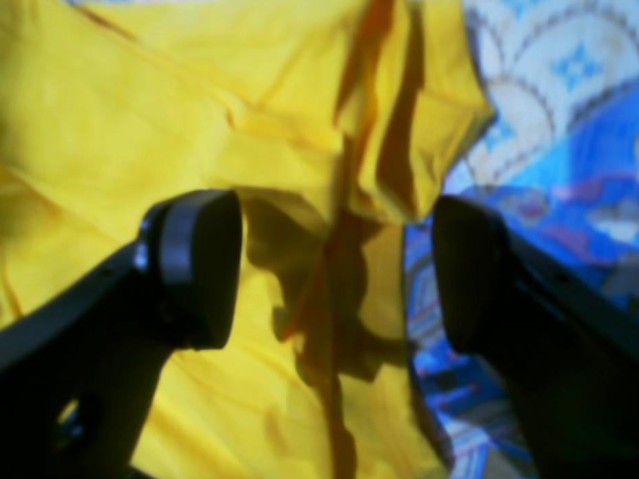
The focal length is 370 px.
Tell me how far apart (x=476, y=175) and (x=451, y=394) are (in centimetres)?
8.0

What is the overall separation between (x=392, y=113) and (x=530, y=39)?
50 millimetres

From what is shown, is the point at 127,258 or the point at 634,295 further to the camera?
the point at 634,295

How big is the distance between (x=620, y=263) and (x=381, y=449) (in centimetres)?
10.9

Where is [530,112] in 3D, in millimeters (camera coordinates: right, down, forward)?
(70, -42, 122)

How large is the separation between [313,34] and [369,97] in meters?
0.032

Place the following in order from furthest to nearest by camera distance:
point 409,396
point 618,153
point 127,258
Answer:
point 409,396 > point 618,153 > point 127,258

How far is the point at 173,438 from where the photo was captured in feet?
0.591

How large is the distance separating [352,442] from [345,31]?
157 millimetres

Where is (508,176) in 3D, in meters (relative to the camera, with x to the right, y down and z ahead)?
(0.064, -0.022, 0.126)

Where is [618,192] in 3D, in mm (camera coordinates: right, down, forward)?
(95, -15, 115)

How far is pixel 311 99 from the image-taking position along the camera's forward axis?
0.134 metres

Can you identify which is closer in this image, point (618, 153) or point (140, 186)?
point (618, 153)

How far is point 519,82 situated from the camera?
122mm

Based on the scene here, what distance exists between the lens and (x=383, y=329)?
140 mm

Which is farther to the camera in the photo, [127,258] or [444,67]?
[444,67]

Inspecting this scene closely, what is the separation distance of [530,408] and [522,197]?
74 millimetres

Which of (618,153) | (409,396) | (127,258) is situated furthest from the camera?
(409,396)

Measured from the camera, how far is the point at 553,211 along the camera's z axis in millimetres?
121

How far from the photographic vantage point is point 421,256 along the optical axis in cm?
13.2

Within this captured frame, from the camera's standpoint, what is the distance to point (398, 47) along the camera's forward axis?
5.11 inches

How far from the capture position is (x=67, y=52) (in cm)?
16.8

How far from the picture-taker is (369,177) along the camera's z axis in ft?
0.390
